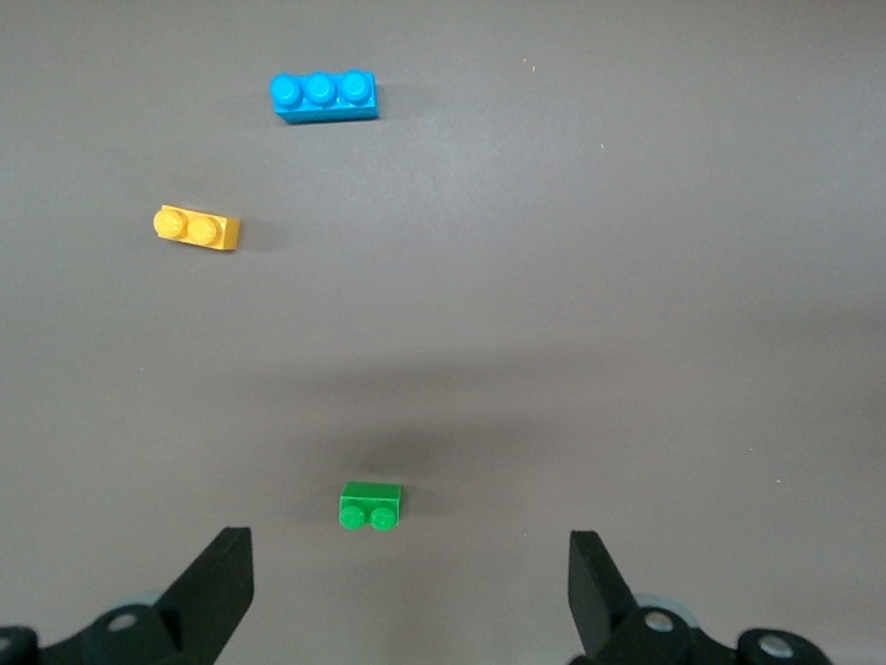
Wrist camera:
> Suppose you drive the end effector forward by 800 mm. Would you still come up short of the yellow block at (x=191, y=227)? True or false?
False.
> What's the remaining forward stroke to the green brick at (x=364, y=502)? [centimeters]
Around 38.8 cm forward.
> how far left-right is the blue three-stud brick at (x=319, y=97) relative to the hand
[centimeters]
10.6 cm to the left to line up with the blue three-stud brick at (x=319, y=97).
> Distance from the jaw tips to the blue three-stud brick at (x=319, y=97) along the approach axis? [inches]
Looks like 13.4 in.
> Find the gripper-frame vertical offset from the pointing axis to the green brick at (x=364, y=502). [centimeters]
In the tool frame, the vertical correction needed to align with the green brick at (x=364, y=502) is 14.4 cm down.
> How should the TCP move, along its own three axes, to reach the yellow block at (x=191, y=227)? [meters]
Measured from the fingertips in the tool frame, the yellow block at (x=191, y=227) lies 0.232 m to the left, 0.136 m up and 0.354 m forward.
